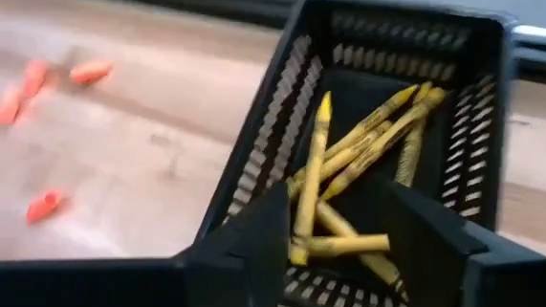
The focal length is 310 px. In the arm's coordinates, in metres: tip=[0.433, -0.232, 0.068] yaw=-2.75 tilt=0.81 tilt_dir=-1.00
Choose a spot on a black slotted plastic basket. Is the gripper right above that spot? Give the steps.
Black slotted plastic basket: at (382, 55)
Going straight down, the gripper lands at: (353, 224)
Offset right in the image ≈ 0.024 m
Offset up in the image ≈ 0.098 m
Image right, in the arm's axes = (cos(yaw), sin(yaw)) = (cos(-2.75), sin(-2.75)) = (-0.924, -0.382)
Image up, in the arm's axes = (-sin(yaw), cos(yaw)) = (0.382, -0.924)
Move = offset right · image right + offset up · image up = 0.024 · (-0.924, -0.382) + 0.098 · (0.382, -0.924) = (0.015, -0.100) m
Goal = tip + move = (0.433, -0.232) + (0.015, -0.100) = (0.448, -0.332) m
Distance to move = √(0.015² + (-0.100)²) = 0.101 m
Lined up (within 0.02 m)? 0.101 ≥ 0.02, so no
